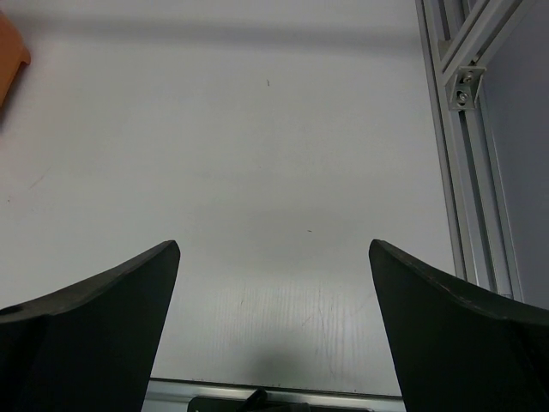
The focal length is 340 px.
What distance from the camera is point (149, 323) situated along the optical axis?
0.118m

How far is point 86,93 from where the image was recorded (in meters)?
0.514

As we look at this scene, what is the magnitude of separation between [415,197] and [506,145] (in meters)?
0.159

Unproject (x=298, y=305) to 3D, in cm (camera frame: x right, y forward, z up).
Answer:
(2.7, 39.8, -11.4)

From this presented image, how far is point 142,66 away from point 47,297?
0.531 meters

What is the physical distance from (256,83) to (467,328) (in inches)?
19.47

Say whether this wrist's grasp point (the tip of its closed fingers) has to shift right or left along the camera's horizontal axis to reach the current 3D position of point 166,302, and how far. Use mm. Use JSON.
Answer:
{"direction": "left", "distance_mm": 43}

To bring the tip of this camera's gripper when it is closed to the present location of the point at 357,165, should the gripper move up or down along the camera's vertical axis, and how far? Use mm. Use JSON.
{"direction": "up", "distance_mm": 80}

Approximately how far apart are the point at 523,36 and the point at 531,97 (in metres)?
0.091

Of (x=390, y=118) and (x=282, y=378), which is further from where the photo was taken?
(x=390, y=118)

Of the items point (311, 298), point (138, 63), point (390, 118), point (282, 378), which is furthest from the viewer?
point (138, 63)

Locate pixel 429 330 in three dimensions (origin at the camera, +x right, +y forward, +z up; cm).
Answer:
(4.3, 9.4, -3.4)

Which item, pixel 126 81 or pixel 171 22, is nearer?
pixel 126 81

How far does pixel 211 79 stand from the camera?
1.697ft

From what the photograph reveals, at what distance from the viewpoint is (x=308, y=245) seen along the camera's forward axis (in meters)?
0.424

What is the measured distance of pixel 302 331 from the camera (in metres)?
0.388

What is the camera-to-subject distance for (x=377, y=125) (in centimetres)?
48.2

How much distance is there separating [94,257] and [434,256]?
1.409 ft

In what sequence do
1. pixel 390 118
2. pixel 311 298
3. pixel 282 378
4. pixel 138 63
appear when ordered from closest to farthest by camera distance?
pixel 282 378
pixel 311 298
pixel 390 118
pixel 138 63

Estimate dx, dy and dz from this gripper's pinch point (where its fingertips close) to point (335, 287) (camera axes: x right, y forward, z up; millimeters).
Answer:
(75, 256, -75)

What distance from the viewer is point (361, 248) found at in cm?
42.1

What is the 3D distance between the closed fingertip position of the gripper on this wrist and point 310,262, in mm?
274

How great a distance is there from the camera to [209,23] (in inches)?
21.95

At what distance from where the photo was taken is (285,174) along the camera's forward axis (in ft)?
1.502

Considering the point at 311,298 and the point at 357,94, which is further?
the point at 357,94

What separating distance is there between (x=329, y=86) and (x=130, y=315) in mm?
478

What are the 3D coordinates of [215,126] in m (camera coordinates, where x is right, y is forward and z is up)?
(-0.087, 0.487, 0.122)
